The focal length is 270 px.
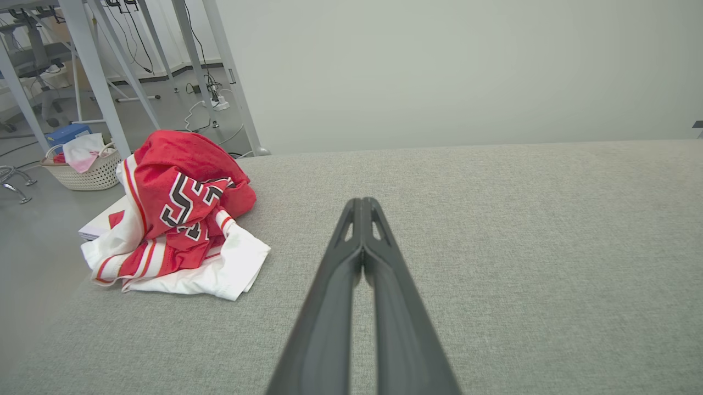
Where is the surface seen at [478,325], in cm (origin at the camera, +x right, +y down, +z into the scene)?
(10.2, 10.9, 21.1)

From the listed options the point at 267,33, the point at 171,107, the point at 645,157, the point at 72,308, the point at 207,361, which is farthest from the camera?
the point at 171,107

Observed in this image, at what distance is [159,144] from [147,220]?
0.264ft

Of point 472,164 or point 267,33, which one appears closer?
point 472,164

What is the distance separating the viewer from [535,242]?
264mm

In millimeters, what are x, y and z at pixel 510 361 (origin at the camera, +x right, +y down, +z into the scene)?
(117, 127, 191)

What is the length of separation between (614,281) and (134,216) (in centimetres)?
44.6

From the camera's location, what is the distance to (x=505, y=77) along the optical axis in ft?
1.913

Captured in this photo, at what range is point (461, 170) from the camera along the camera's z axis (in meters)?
0.378

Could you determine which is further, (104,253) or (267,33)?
(267,33)

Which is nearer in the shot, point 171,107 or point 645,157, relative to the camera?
point 645,157

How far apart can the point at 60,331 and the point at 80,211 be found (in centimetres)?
110.4

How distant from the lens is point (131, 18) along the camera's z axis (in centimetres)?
204.3

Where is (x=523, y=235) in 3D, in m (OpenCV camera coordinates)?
(0.178, 0.047, 0.273)

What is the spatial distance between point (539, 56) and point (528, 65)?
0.025 metres

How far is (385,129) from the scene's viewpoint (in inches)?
26.99

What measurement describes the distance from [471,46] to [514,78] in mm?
128

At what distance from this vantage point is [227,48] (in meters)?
0.591

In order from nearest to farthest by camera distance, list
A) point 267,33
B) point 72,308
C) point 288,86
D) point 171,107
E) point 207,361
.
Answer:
point 207,361, point 72,308, point 267,33, point 288,86, point 171,107

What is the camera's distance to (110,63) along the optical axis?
222.6 centimetres

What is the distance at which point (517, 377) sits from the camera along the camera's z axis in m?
0.183

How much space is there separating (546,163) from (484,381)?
1.046 ft

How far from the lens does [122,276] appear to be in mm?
260
